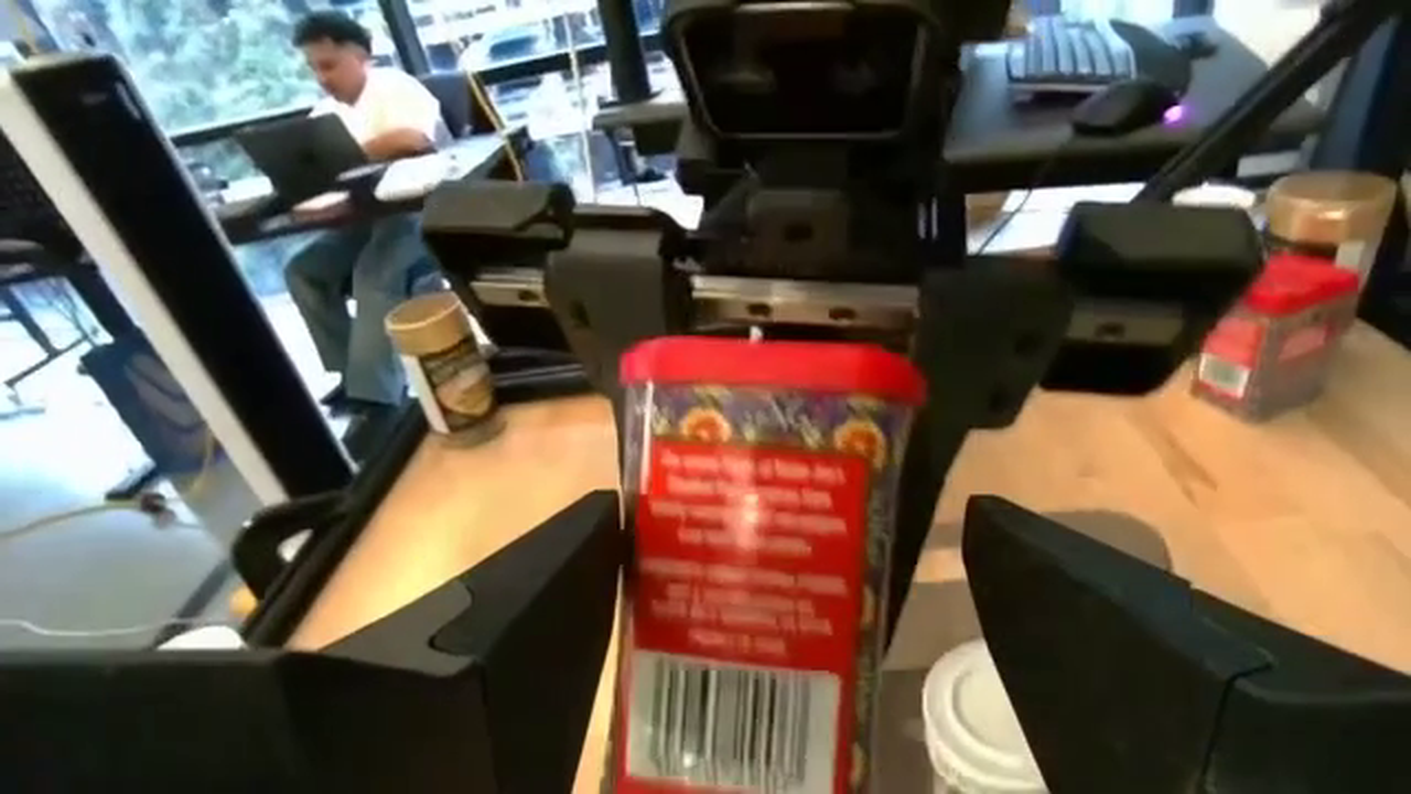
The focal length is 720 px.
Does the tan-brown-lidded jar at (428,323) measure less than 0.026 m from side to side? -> no
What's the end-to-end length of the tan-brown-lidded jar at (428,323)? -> approx. 0.12 m
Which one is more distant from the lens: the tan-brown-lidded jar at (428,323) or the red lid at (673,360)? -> the tan-brown-lidded jar
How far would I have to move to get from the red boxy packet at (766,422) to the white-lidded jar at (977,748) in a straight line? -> approx. 0.14 m
